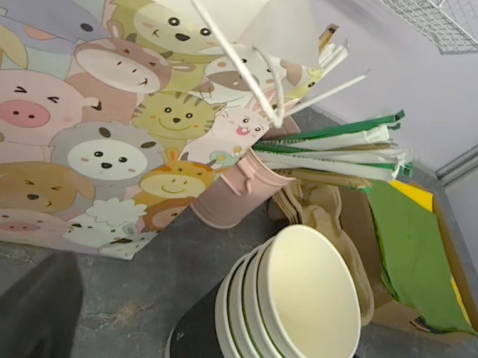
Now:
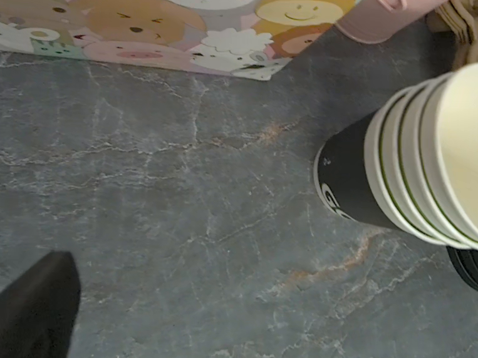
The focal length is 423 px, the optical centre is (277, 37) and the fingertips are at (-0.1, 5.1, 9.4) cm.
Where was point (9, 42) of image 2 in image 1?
out of view
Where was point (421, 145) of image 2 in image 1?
[259, 296]
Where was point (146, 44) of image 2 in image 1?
[33, 213]
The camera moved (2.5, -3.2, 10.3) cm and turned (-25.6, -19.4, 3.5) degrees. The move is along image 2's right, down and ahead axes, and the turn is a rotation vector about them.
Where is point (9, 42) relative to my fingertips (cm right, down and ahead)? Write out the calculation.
In image 1: out of view, so can't triangulate
Depth ≈ 26.2 cm
Right of the camera = (x - centre x) × depth / focal length = (9 - 277) × 26.2 / 423 = -16.6 cm
Down from the camera = (y - centre y) × depth / focal length = (42 - 37) × 26.2 / 423 = 0.3 cm
Offset = (right, down, depth) - fingertips = (-16.6, 0.3, 26.2) - (-0.1, 5.1, 9.4) = (-16.5, -4.8, 16.8) cm
Between the fingers? no
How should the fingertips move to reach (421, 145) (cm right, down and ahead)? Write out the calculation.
In image 1: (259, 296)
Lens distortion: small, but non-square pixels can throw off triangulation
Depth ≈ 21.4 cm
Right of the camera ≈ 7.3 cm
Down from the camera ≈ 5.1 cm
Offset = (right, down, depth) - fingertips = (7.3, 5.1, 21.4) - (-0.1, 5.1, 9.4) = (7.4, 0.0, 12.0) cm
Between the fingers? no
